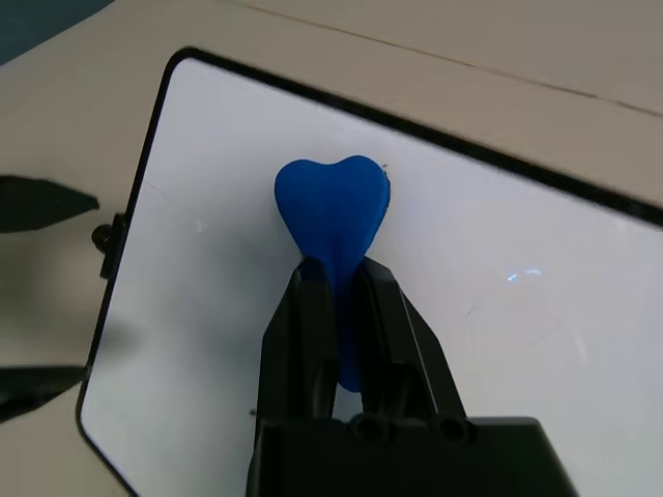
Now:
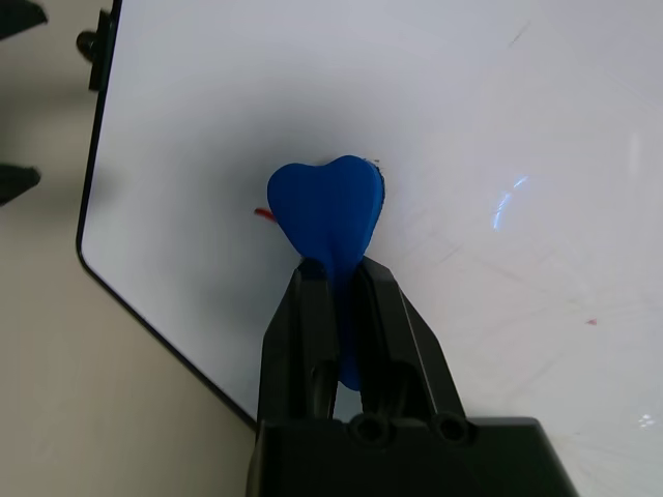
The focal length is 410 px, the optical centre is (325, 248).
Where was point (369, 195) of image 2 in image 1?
moved
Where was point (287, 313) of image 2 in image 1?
on the gripper
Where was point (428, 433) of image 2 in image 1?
on the gripper
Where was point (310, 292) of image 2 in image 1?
on the gripper
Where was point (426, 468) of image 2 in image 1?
on the gripper
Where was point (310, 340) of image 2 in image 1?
on the gripper
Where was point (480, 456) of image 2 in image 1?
on the gripper
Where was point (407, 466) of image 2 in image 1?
on the gripper
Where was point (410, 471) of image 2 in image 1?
on the gripper
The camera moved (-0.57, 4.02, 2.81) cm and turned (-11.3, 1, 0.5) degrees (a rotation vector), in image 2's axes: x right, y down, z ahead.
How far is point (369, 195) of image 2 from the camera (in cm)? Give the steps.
Match in image 1: it moved, so can't triangulate
Estimated depth ≈ 12.1 cm
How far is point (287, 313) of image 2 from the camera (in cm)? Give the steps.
Match in image 1: it moves with the camera, so can't triangulate
Estimated depth ≈ 10.1 cm
